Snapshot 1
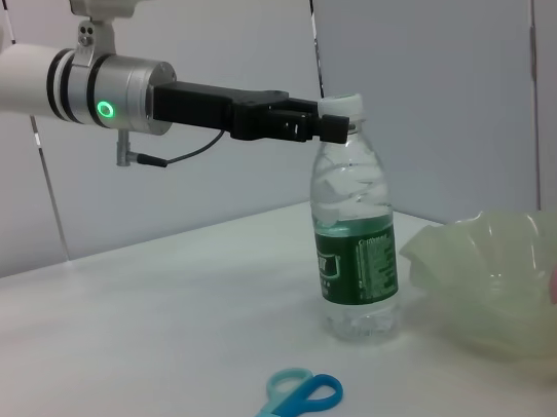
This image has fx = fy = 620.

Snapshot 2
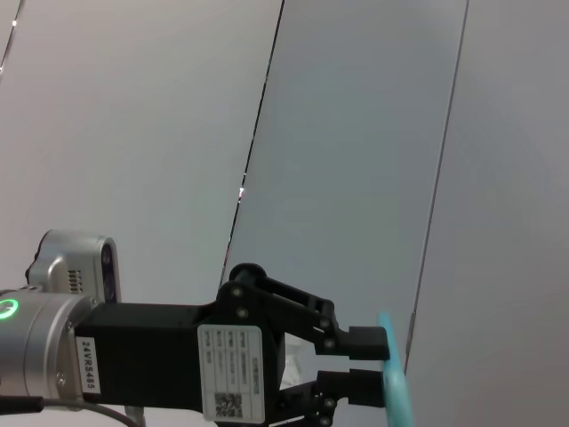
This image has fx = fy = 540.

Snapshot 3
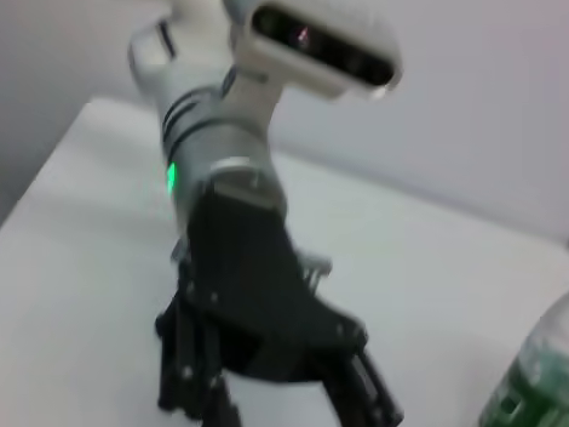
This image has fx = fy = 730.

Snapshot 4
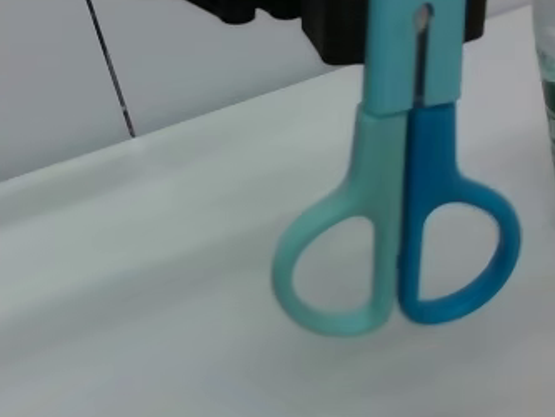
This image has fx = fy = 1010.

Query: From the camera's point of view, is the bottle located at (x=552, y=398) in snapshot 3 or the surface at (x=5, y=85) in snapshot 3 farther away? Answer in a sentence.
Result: Given the surface at (x=5, y=85) in snapshot 3 and the bottle located at (x=552, y=398) in snapshot 3, the farther one from the lens is the surface at (x=5, y=85) in snapshot 3.
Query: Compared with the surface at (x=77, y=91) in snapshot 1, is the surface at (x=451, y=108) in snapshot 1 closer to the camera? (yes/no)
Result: no
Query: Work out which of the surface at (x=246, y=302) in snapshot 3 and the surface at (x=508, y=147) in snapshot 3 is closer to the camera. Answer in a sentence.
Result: The nearer to the camera, of the surface at (x=246, y=302) in snapshot 3 and the surface at (x=508, y=147) in snapshot 3, is the surface at (x=246, y=302) in snapshot 3.
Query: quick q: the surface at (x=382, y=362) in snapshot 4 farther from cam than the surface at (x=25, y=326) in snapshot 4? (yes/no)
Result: no
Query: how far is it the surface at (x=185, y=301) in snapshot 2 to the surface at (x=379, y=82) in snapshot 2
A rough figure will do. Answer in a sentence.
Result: distance from the surface at (x=185, y=301) in snapshot 2 to the surface at (x=379, y=82) in snapshot 2 is roughly 46 cm
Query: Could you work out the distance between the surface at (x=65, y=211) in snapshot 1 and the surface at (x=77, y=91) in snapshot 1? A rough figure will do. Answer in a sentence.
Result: A straight line from the surface at (x=65, y=211) in snapshot 1 to the surface at (x=77, y=91) in snapshot 1 would be 38 cm long.
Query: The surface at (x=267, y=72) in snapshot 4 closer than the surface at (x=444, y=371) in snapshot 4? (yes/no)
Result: no
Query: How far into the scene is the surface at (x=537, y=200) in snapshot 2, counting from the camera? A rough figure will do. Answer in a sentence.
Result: The surface at (x=537, y=200) in snapshot 2 lies at roughly 55 cm from the camera.
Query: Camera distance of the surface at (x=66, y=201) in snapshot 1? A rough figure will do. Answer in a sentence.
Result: The depth of the surface at (x=66, y=201) in snapshot 1 is 82 cm.
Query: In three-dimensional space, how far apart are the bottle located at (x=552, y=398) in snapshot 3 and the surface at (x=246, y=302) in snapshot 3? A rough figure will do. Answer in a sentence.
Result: As the crow flies, the bottle located at (x=552, y=398) in snapshot 3 to the surface at (x=246, y=302) in snapshot 3 is 23 cm.
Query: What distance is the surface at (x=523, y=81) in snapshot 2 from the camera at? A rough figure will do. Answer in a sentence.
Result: Along the camera's viewing axis, the surface at (x=523, y=81) in snapshot 2 is 60 cm out.
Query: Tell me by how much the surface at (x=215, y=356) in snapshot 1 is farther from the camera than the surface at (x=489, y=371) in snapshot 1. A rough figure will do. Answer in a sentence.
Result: The surface at (x=215, y=356) in snapshot 1 is farther from the camera than the surface at (x=489, y=371) in snapshot 1 by 8 cm.
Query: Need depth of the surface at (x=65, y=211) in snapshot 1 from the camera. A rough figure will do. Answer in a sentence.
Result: The surface at (x=65, y=211) in snapshot 1 has a depth from the camera of 82 cm.
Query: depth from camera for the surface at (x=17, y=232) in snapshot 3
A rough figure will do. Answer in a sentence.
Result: Measured from the camera, the surface at (x=17, y=232) in snapshot 3 is 54 cm away.
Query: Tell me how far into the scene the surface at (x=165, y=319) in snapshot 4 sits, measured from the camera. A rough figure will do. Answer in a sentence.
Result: The range from the camera to the surface at (x=165, y=319) in snapshot 4 is 51 cm.
